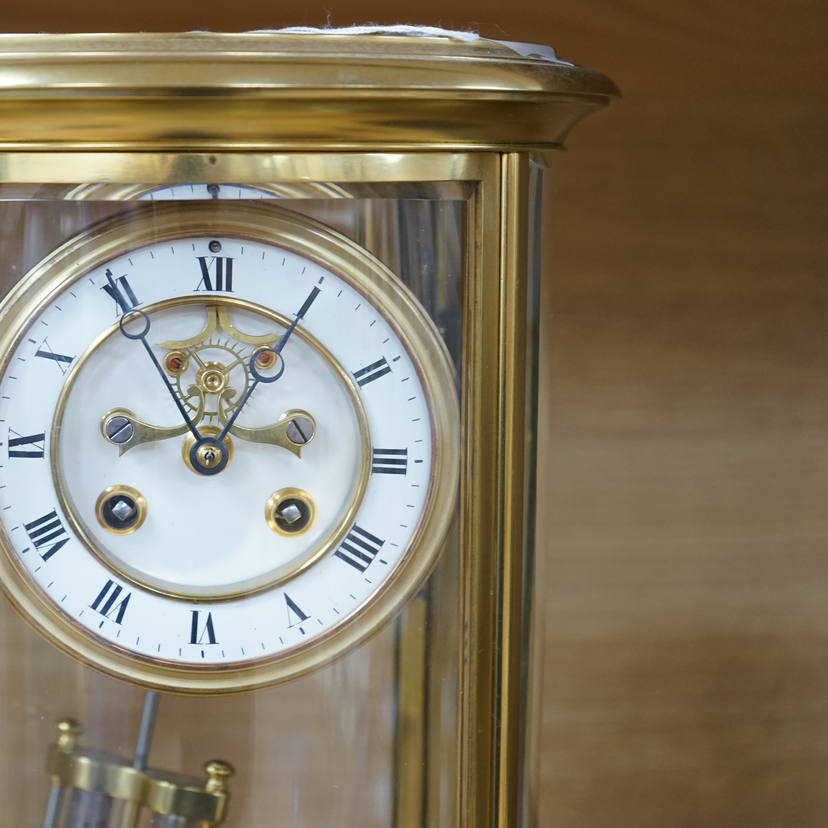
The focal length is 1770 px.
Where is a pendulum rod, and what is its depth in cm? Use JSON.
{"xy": [145, 729], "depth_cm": 43.8}
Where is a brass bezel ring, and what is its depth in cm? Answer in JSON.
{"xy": [258, 231], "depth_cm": 43.0}
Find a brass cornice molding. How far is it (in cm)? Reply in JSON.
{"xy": [195, 96], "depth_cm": 40.8}
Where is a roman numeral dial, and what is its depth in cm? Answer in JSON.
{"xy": [166, 405], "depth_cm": 43.2}
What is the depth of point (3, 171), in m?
0.423
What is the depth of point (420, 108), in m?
0.416
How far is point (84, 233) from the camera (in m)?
0.429
